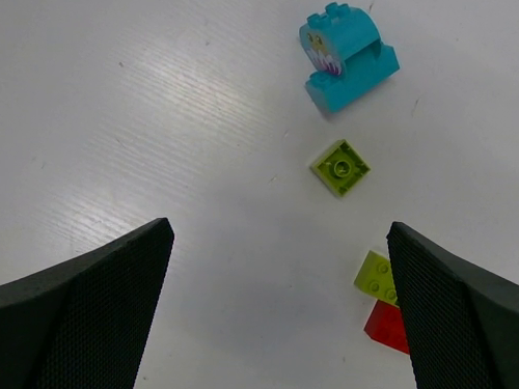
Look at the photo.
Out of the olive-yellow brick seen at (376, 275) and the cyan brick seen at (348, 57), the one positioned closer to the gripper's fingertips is the cyan brick.
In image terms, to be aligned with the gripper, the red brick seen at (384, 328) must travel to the left.
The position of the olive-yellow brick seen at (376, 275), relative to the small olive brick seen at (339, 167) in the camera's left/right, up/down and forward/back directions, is 0.03 m to the right, 0.09 m down and 0.00 m forward.
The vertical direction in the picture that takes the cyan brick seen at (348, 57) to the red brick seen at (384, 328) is down.
